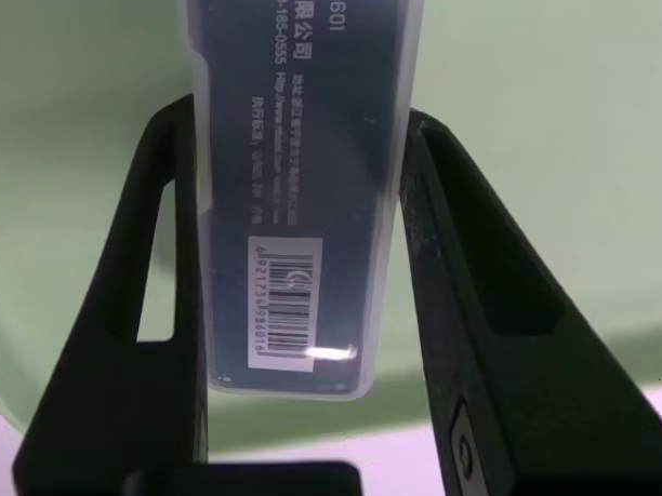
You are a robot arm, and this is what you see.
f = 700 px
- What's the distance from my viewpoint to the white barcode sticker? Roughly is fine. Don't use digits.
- sixteen centimetres
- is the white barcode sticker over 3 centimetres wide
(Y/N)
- N
